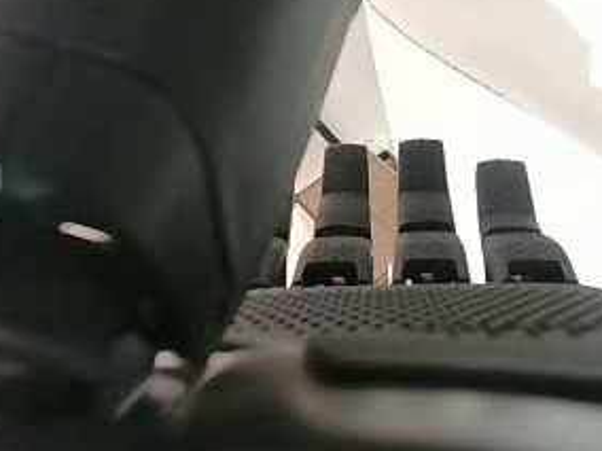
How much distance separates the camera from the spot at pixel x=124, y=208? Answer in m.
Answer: 0.050 m.
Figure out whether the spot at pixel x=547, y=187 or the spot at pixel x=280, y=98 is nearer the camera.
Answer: The spot at pixel x=280, y=98.
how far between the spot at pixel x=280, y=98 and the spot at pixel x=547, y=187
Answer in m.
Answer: 0.628 m.
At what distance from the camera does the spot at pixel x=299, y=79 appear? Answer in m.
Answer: 0.065 m.
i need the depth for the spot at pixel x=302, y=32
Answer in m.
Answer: 0.063 m.
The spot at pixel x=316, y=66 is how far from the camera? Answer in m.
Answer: 0.067 m.
